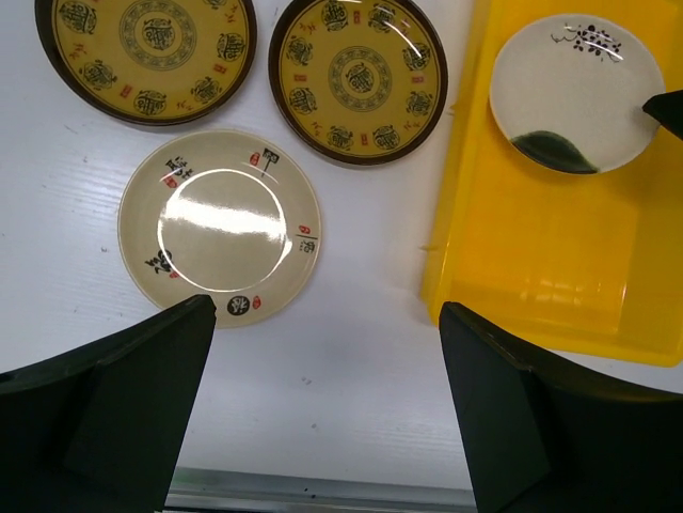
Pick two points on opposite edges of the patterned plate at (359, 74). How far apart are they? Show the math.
True size ~ 14.9 cm
Edges: (271, 82), (446, 82)
Size in the image = 446 - 271 = 175 px
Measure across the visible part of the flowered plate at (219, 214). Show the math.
True size ~ 15.3 cm
Edges: (124, 193), (316, 258)
Size in the image = sqrt((316 - 124)**2 + (258 - 193)**2) = 203 px
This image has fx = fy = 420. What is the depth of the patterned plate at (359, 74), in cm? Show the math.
Distance from the camera = focal length * true size / size in the image = 420 * 14.9 / 175 = 35.8 cm
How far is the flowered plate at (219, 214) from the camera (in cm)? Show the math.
Distance from the camera = focal length * true size / size in the image = 420 * 15.3 / 203 = 31.7 cm
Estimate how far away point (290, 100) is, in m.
0.34
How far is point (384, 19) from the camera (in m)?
0.35
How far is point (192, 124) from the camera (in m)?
0.33
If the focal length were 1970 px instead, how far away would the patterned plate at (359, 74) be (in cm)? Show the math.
Distance from the camera = focal length * true size / size in the image = 1970 * 14.9 / 175 = 167.7 cm
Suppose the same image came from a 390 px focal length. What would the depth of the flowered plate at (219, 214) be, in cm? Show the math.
Distance from the camera = focal length * true size / size in the image = 390 * 15.3 / 203 = 29.4 cm
